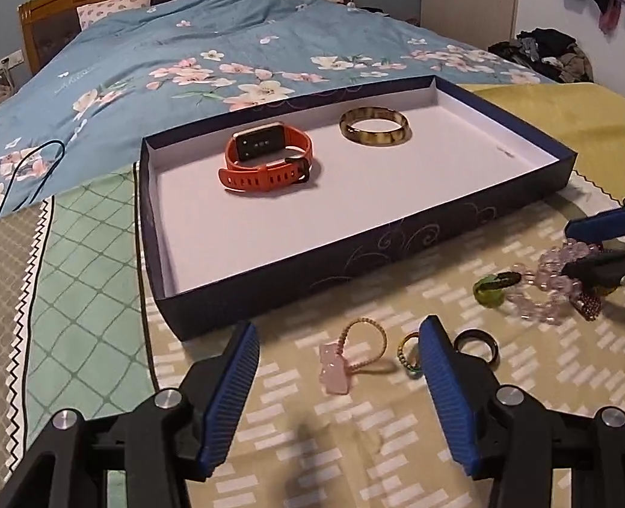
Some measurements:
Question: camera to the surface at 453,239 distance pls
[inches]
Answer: 8.4 inches

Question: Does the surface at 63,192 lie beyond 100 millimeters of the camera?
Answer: yes

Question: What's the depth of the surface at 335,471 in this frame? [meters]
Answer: 0.126 meters

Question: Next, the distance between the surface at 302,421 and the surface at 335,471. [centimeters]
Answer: 2.6 centimeters

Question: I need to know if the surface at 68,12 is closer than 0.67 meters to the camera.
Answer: no

